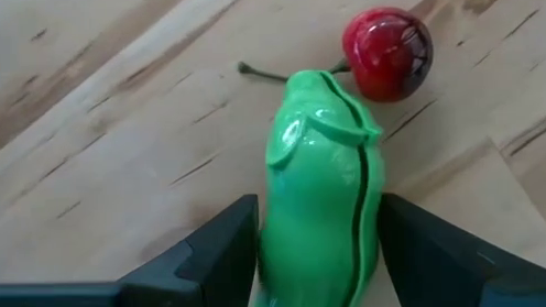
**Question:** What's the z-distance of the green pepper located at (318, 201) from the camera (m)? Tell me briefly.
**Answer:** The green pepper located at (318, 201) appears at a camera distance of 0.084 metres.

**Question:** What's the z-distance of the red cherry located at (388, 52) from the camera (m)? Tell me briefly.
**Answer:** The red cherry located at (388, 52) appears at a camera distance of 0.088 metres.

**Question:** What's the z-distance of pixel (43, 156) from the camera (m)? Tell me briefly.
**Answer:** Pixel (43, 156) appears at a camera distance of 0.129 metres.

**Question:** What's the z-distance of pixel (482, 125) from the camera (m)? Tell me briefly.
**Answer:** Pixel (482, 125) appears at a camera distance of 0.101 metres.

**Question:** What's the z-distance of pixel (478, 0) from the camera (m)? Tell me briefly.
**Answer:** Pixel (478, 0) appears at a camera distance of 0.098 metres.

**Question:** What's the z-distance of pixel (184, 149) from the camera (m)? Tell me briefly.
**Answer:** Pixel (184, 149) appears at a camera distance of 0.118 metres.

